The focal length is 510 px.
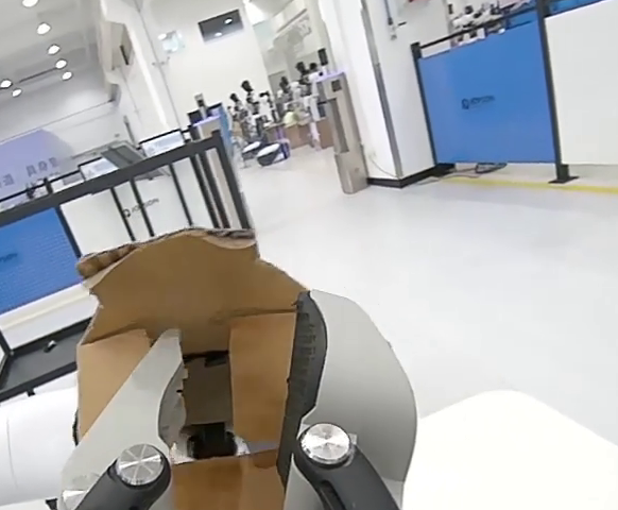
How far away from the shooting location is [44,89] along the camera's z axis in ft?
18.777

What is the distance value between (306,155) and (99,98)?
2463 mm

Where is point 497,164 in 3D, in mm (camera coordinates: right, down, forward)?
(1561, -739, 4775)

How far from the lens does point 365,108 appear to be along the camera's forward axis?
4.906 metres

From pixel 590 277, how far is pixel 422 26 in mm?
3033

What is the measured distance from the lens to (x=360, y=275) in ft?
10.493

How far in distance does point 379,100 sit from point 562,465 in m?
4.413

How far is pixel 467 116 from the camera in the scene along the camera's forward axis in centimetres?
451.3

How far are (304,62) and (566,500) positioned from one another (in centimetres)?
625.3

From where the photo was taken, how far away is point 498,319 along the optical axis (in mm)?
2267

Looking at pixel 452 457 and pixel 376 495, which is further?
pixel 452 457

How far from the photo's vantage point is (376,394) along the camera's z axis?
0.104 m

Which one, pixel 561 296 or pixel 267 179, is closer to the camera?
pixel 561 296

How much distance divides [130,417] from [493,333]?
2241mm

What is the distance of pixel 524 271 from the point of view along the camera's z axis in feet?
8.611

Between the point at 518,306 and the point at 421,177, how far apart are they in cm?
277.7

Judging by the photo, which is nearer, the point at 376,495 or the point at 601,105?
the point at 376,495

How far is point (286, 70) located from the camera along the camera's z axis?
631.8 centimetres

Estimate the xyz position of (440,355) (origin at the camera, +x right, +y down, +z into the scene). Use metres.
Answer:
(0.499, 0.431, 2.119)

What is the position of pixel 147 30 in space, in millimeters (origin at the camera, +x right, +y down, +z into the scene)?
(-1889, -2460, 5860)

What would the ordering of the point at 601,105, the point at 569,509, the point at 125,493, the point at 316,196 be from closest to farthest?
the point at 125,493 → the point at 569,509 → the point at 601,105 → the point at 316,196

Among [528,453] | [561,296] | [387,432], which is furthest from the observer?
[561,296]

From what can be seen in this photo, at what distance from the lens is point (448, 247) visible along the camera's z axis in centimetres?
322.2
